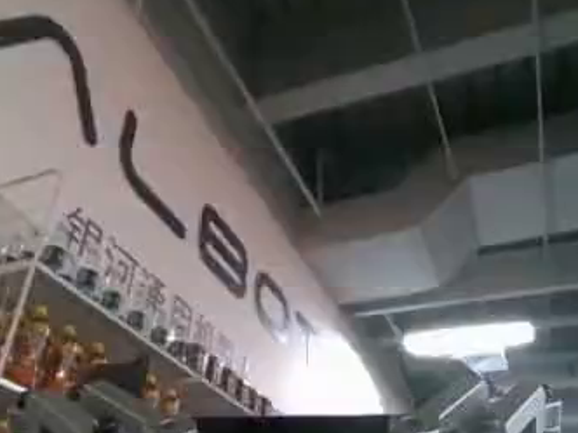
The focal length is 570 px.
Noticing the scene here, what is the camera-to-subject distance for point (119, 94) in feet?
5.806

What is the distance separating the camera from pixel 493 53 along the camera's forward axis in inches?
88.56

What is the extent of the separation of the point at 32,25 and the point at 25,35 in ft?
0.168

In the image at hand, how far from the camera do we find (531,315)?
3455 mm

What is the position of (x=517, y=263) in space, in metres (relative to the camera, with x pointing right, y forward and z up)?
(1.233, 3.216, -0.256)

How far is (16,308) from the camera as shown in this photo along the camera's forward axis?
3.342ft

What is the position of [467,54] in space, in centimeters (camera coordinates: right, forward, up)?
(68.1, 226.1, 62.4)

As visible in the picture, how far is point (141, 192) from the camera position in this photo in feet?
5.723

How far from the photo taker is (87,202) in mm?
1500

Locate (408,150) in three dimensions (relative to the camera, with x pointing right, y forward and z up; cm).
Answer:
(60.4, 299.5, 34.0)

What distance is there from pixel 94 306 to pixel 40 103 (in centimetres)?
61.9

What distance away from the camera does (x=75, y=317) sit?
1159mm

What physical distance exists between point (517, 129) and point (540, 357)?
1.802 meters

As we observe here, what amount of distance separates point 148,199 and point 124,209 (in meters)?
0.136

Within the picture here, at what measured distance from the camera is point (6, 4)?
1408mm

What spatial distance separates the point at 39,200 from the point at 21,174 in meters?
0.076

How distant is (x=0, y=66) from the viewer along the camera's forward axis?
4.383 ft
